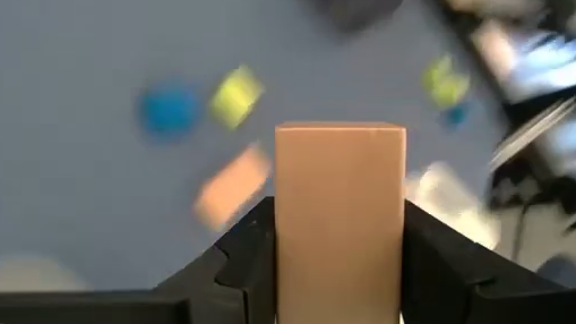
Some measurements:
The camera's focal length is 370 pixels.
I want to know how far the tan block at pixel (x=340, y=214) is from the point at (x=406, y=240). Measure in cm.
Around 1.6 centimeters
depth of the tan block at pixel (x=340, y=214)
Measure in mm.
Around 81 millimeters
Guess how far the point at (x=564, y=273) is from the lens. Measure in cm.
Around 131.6 centimeters
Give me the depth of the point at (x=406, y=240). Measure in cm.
Around 8.1 centimeters
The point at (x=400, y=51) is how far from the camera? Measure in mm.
Around 480 millimeters
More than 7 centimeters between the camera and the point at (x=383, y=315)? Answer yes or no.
Yes
